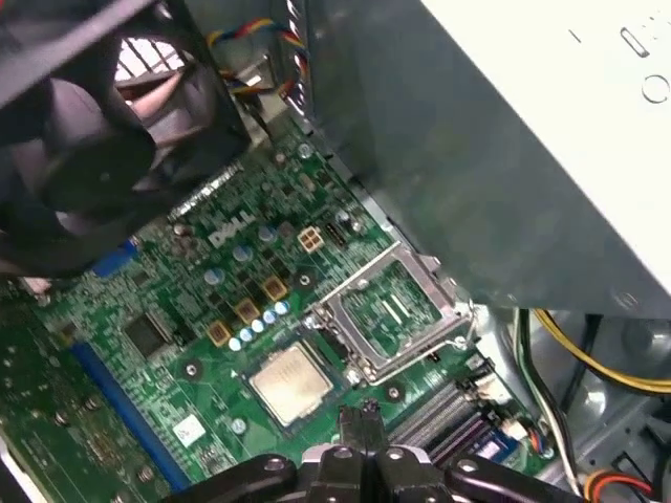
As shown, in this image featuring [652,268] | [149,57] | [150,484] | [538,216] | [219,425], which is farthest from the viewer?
[219,425]

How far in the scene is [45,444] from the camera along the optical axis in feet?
0.50

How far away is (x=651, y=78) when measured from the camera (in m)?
0.09

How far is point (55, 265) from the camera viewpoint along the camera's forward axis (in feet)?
0.49

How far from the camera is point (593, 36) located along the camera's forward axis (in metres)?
0.09

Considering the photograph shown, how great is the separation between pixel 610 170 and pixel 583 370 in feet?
0.60

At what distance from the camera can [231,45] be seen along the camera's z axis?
169 mm

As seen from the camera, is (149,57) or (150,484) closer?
(149,57)

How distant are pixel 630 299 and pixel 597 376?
0.17 metres

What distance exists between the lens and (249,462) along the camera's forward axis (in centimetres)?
10.1

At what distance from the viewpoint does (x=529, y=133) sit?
0.279 ft

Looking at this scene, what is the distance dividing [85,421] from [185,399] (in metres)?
0.05

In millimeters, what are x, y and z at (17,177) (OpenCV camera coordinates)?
(-86, -21, 111)

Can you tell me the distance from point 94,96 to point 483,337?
0.684 feet

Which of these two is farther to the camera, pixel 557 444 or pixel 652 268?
pixel 557 444

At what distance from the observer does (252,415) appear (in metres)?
0.21

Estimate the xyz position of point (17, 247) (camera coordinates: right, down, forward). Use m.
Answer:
(-0.106, -0.003, 0.136)

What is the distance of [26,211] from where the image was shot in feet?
0.41

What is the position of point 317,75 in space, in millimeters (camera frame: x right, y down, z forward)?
(-8, -76, 174)

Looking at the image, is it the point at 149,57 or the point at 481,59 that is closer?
the point at 481,59

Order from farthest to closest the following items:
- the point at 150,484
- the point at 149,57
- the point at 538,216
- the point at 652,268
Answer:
1. the point at 150,484
2. the point at 149,57
3. the point at 538,216
4. the point at 652,268

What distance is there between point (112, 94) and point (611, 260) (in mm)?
134

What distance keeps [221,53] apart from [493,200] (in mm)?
125
